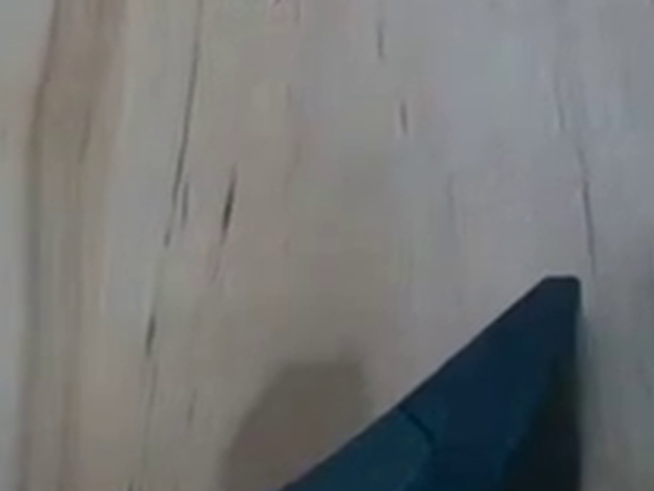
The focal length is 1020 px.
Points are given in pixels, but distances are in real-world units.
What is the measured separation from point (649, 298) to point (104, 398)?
0.061 metres

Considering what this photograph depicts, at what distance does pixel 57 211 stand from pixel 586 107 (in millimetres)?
64

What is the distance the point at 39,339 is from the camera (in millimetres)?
128

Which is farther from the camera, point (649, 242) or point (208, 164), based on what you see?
point (208, 164)

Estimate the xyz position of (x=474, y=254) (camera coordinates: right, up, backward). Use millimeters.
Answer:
(17, -1, -116)

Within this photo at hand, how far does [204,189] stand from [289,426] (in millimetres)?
31

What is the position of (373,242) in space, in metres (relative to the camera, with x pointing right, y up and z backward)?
(0.006, 0.000, -0.121)

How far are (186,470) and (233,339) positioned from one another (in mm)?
14

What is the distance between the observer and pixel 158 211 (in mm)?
130

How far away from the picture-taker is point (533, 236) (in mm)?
114

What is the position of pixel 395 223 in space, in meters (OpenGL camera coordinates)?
(0.008, 0.003, -0.120)

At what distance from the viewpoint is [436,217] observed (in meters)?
0.119

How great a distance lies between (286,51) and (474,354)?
2.44 inches

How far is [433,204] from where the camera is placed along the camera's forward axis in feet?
0.393

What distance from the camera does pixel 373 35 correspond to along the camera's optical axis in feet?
0.429

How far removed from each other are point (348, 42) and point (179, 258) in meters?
0.033

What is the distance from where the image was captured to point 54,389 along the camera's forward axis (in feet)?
0.411

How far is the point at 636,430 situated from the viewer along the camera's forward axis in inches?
4.10

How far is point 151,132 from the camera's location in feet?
0.441
